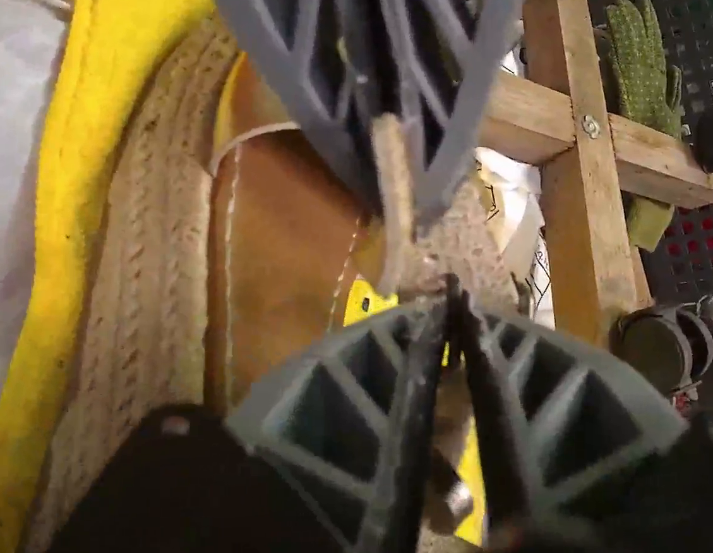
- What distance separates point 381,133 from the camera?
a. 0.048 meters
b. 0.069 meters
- b
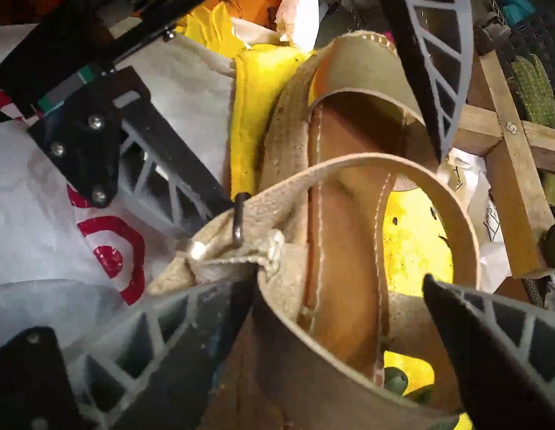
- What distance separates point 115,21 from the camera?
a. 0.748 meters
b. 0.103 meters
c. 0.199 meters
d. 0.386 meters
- b
